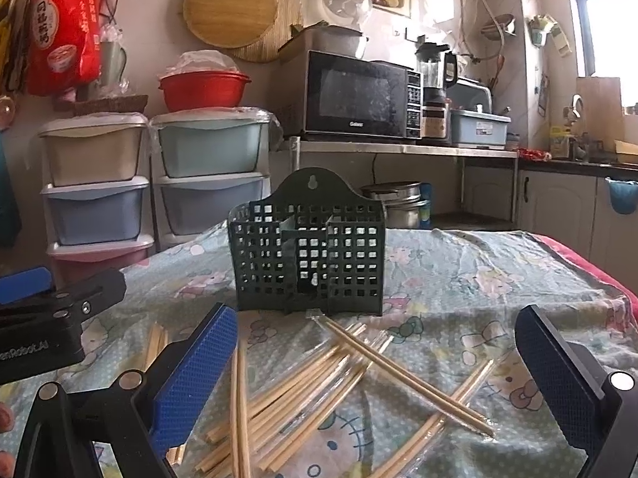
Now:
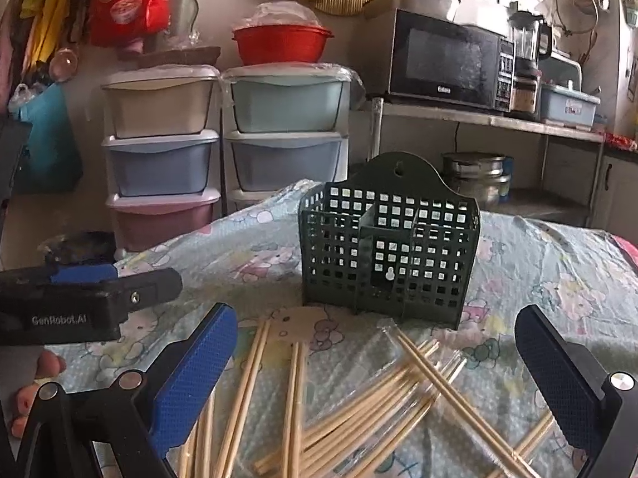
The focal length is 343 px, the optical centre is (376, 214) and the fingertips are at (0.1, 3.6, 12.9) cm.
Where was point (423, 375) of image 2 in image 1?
[354, 349]
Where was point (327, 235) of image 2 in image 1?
[253, 242]
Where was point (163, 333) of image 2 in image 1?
[114, 341]
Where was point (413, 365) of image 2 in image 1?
[343, 343]
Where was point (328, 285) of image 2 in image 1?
[259, 291]
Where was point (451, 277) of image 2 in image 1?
[369, 269]
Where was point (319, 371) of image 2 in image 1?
[258, 358]
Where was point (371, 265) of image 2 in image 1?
[296, 266]
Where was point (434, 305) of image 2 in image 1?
[356, 297]
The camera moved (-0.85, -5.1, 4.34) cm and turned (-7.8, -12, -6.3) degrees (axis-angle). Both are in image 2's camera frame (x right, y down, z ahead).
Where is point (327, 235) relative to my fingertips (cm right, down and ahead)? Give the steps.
In image 1: (253, 242)
Lens distortion: small
With the camera's turn undone = (253, 242) rotated by (7.8, 12, 6.3) degrees = (330, 186)
Disparity in y = 186 - 235 = -49 px
Pixels from centre = 186 - 214 = -28 px
Depth = (focal length * move down - pixels from centre * move ahead) / disparity = (343 * (-5.1) - (-28) * 4.34) / (-49) = (-1749.3 - (-121.52)) / (-49) = -1627.78 / (-49) = 33.2 cm
Right of the camera = (x - centre x) * depth / focal length = (327 - 376) * 33.2 / 343 = -4.7 cm
Down from the camera = (y - centre y) * depth / focal length = (235 - 214) * 33.2 / 343 = 2.0 cm
From the fingertips = (right, down, depth) - fingertips = (-4.7, 2.0, 33.2) - (0.1, 3.6, 12.9) = (-4.8, -1.6, 20.3) cm
Is that point where the fingertips would close? no
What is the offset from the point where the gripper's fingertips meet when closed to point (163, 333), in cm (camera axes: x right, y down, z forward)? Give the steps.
In image 1: (114, 341)
Lens distortion: noticeable, but triangulation still works here
With the camera's turn undone = (114, 341) rotated by (7.8, 12, 6.3) degrees = (212, 257)
Disparity in y = 257 - 333 = -76 px
Pixels from centre = 257 - 214 = 43 px
Depth = (focal length * move down - pixels from centre * move ahead) / disparity = (343 * (-5.1) - 43 * 4.34) / (-76) = (-1749.3 - 186.62) / (-76) = -1935.92 / (-76) = 25.5 cm
Right of the camera ≈ -19.4 cm
Down from the camera ≈ 10.9 cm
From the fingertips = (right, down, depth) - fingertips = (-19.4, 10.9, 25.5) - (0.1, 3.6, 12.9) = (-19.5, 7.3, 12.6) cm
Is that point where the fingertips would close? no
